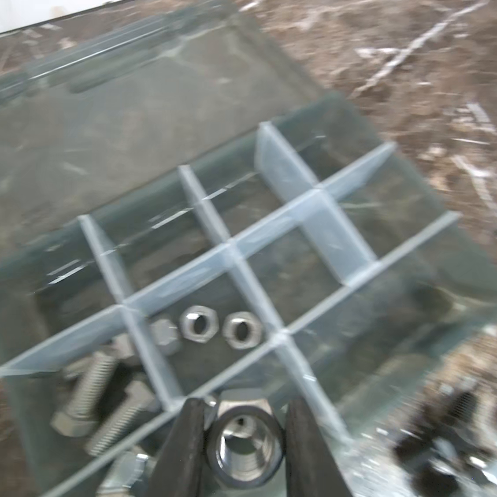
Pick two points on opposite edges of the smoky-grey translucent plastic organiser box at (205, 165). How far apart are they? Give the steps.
Real size ≈ 38.7 cm
Opposite edges: (162, 16), (277, 414)
Size in pixels = √((277 - 162)² + (414 - 16)²) = 414 px
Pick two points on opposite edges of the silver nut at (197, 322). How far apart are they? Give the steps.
Real size ≈ 2.8 cm
Opposite edges: (181, 319), (218, 328)
Size in pixels = √((218 - 181)² + (328 - 319)²) = 38 px
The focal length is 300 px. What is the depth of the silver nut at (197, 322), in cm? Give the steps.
Depth = focal length × real size / size in pixels = 300 × 2.8 / 38 = 22.1 cm
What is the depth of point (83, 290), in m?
0.231
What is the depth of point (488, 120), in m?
0.308
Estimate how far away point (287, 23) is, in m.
0.348
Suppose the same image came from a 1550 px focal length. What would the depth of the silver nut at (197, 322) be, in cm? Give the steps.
Depth = focal length × real size / size in pixels = 1550 × 2.8 / 38 = 114.2 cm
